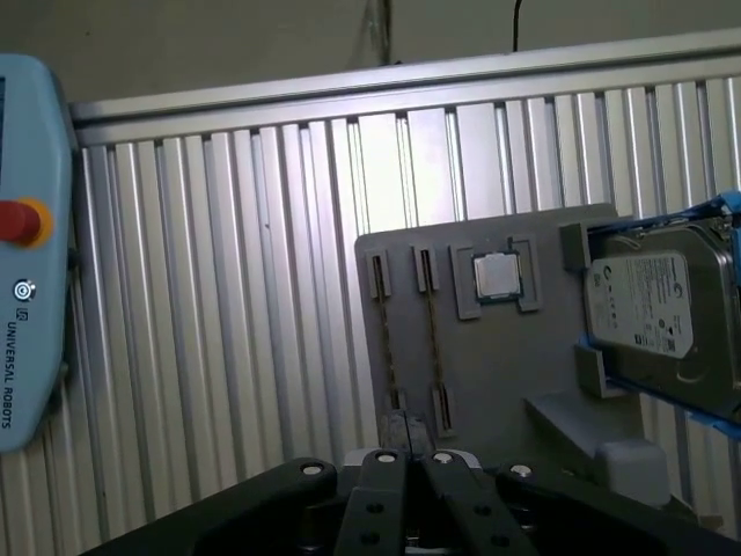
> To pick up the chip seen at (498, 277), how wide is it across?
Roughly 33 millimeters.
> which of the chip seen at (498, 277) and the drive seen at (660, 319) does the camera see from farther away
The chip is deeper.
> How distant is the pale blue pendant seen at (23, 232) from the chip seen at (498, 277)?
They're about 341 millimeters apart.
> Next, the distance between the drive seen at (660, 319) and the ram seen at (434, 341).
roughly 152 millimeters
